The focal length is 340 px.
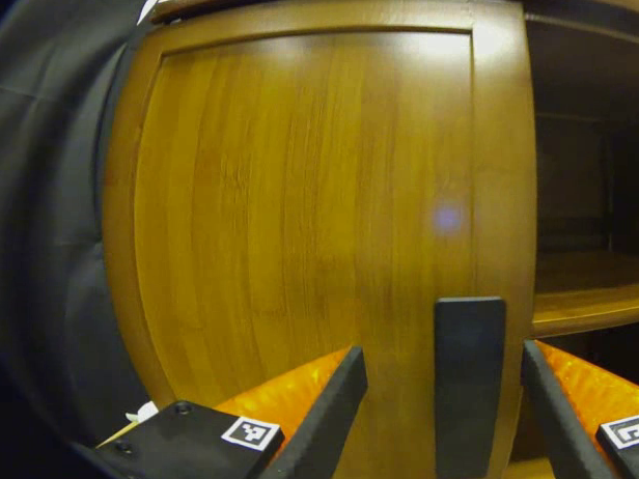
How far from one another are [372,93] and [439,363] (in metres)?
0.160

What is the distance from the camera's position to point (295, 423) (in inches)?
3.75

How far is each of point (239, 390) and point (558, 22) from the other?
356 mm

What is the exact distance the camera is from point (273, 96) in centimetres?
17.4

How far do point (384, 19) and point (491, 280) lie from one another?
182 mm

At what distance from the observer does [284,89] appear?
0.565 feet

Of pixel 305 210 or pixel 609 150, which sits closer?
pixel 305 210

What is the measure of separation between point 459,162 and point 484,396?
142mm

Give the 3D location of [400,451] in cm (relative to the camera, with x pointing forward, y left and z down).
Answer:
(18.7, -3.7, 17.2)

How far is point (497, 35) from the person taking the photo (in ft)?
0.444

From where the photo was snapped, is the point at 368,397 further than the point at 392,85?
Yes

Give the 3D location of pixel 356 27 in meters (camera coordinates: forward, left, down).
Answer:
(0.156, -0.010, -0.137)

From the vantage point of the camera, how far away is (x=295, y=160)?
6.90 inches

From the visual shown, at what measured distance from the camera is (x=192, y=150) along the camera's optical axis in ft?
0.626

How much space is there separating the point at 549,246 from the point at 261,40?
0.509 m

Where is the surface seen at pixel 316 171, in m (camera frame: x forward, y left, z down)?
(0.173, 0.002, -0.040)

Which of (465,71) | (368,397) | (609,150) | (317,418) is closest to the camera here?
(317,418)

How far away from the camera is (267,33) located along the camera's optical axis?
17.1 centimetres

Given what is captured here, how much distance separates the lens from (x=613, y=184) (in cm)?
37.3

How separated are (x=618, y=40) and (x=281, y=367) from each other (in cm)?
34.4

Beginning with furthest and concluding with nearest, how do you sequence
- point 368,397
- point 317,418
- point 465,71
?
point 368,397 → point 465,71 → point 317,418

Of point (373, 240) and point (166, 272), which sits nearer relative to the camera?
point (373, 240)

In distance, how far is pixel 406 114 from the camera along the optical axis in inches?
6.19
